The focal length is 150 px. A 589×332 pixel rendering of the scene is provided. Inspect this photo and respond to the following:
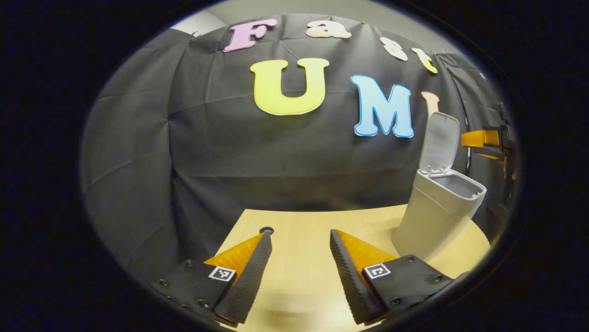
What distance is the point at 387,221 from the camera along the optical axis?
518 mm

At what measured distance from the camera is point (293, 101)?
55.0 centimetres

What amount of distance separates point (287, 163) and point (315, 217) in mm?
297

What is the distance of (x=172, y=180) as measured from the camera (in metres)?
0.64

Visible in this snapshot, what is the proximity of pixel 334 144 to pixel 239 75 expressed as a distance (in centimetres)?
57.5

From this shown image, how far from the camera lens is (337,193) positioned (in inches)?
26.30

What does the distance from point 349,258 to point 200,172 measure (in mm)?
776

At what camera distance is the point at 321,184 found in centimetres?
65.4

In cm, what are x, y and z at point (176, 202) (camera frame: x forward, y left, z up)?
(66.0, 72.5, -21.7)

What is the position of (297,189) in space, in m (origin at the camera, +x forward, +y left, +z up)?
(0.664, -0.011, -0.098)

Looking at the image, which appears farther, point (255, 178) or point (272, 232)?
point (255, 178)

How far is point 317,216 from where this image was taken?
61.5 cm

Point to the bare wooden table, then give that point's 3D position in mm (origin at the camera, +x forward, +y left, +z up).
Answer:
(294, 230), at (534, 3, -267)

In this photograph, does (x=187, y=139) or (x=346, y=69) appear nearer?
(x=346, y=69)

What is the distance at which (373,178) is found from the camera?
2.120ft

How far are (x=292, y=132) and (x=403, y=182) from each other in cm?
67.5

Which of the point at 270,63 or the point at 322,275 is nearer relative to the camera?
the point at 322,275

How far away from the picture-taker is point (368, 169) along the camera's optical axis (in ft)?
2.08
